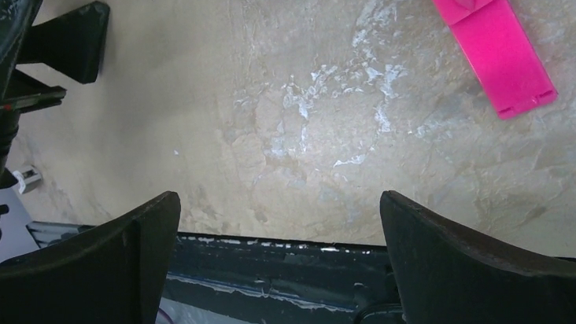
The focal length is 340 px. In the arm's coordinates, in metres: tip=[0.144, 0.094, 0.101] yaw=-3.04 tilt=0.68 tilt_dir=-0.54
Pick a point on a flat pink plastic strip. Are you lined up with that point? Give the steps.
Flat pink plastic strip: pixel (486, 38)
Spot straight below the gripper: (362, 124)
Error right in the image ≈ 0.058 m
Error up in the image ≈ 0.059 m
Image right, in the arm's axes = (cos(yaw), sin(yaw)) = (cos(-3.04), sin(-3.04)) = (-0.995, -0.101)
Image up, in the arm's axes = (-sin(yaw), cos(yaw)) = (0.101, -0.995)
Move = error right × image right + error up × image up = 0.058 × (-0.995, -0.101) + 0.059 × (0.101, -0.995) = (-0.052, -0.065) m
New position = tip + move = (0.144, 0.094) + (-0.052, -0.065) = (0.092, 0.029) m
Distance to move = √((-0.052)² + (-0.065)²) = 0.083 m
Lined up (within 0.02 m)? 0.083 ≥ 0.02, so no
